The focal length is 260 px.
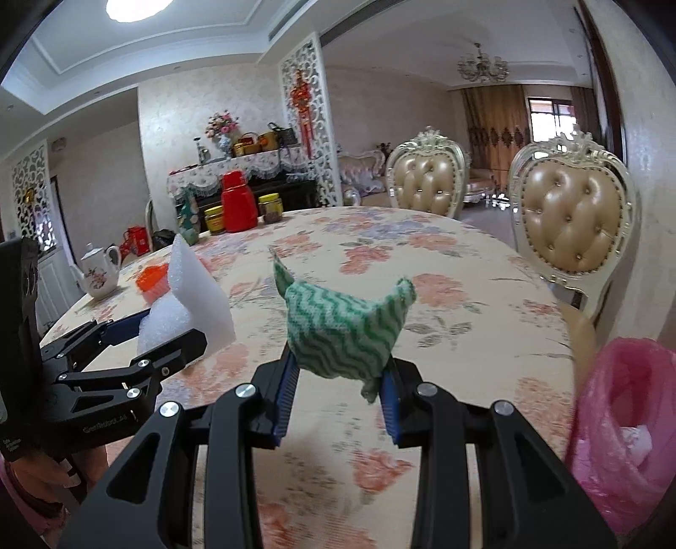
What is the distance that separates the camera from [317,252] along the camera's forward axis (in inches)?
23.81

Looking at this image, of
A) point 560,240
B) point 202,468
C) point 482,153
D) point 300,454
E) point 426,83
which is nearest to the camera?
point 202,468

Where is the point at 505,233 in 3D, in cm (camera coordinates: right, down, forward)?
(225.6, -59.5, 294.7)

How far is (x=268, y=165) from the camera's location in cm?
260.0

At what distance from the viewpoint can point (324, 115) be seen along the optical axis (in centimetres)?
224.8

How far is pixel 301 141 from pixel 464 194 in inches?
87.91

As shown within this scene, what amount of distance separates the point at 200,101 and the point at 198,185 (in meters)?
1.103

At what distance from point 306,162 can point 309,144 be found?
9.17 inches

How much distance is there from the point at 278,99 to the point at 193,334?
11.386ft

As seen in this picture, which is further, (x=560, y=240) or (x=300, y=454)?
(x=560, y=240)

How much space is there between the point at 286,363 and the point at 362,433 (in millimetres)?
139

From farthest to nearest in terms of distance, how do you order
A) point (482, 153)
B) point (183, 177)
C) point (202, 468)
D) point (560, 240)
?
point (482, 153) > point (183, 177) > point (560, 240) > point (202, 468)

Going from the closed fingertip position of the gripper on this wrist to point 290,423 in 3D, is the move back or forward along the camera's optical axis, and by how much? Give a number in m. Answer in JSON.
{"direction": "forward", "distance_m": 0.076}

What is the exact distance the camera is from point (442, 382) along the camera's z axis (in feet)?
0.730

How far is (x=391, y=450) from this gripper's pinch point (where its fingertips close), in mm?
114

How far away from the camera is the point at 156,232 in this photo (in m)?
2.200

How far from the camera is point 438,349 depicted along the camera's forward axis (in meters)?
0.265

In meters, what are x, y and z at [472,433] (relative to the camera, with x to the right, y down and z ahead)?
(0.040, 0.047, 0.060)

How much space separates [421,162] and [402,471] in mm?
1410

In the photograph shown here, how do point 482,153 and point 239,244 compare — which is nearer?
point 239,244

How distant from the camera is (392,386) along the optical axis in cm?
8.4

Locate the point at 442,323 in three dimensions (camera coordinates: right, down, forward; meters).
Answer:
(0.132, 0.057, 0.305)

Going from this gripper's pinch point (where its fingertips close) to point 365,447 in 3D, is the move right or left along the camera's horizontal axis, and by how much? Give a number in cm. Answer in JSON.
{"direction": "right", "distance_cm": 2.1}

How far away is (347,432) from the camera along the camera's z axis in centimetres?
19.1

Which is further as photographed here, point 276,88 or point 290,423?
point 276,88

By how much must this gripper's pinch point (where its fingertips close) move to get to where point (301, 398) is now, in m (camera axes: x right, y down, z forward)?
(-0.036, 0.080, 0.102)

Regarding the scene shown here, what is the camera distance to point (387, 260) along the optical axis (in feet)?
1.692
